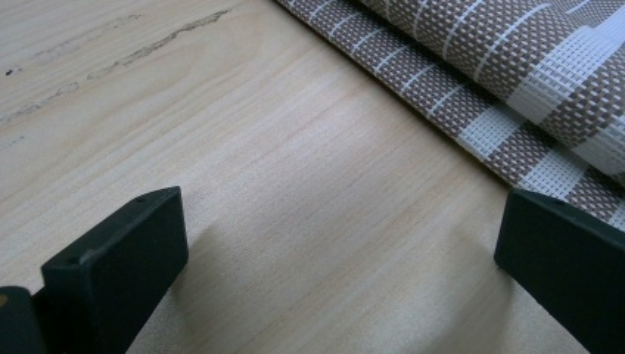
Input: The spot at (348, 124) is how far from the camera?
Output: 4.7 inches from the camera.
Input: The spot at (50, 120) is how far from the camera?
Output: 4.7 inches from the camera.
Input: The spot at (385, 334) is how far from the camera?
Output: 3.5 inches from the camera.
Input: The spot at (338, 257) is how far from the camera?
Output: 3.8 inches from the camera.
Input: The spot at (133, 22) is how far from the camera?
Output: 5.7 inches from the camera.
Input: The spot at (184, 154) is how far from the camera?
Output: 4.5 inches from the camera.
